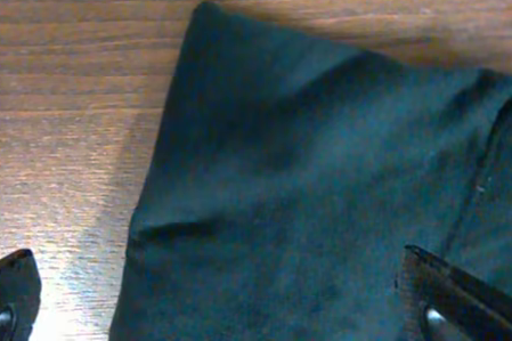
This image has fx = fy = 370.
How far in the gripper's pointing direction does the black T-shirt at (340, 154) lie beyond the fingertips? 5.1 centimeters
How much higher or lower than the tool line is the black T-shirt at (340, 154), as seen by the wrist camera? Up by 0.5 centimeters
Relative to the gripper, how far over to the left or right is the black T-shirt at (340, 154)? Right by 4.5 centimeters
